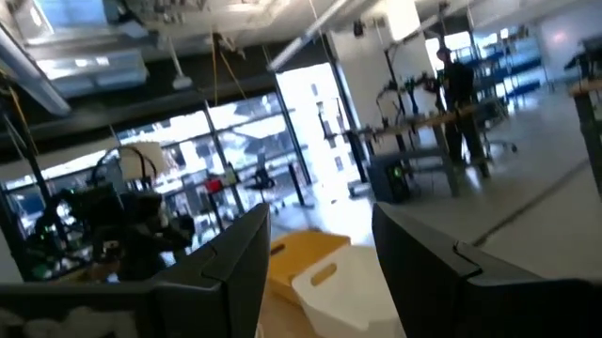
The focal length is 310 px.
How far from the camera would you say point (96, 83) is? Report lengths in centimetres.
354.7 centimetres
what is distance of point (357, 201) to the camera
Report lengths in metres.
4.072 metres
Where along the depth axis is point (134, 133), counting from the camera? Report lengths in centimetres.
393.0 centimetres
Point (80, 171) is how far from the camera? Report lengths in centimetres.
348.4 centimetres
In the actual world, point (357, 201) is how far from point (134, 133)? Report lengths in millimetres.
3039 millimetres
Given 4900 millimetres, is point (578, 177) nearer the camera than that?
yes
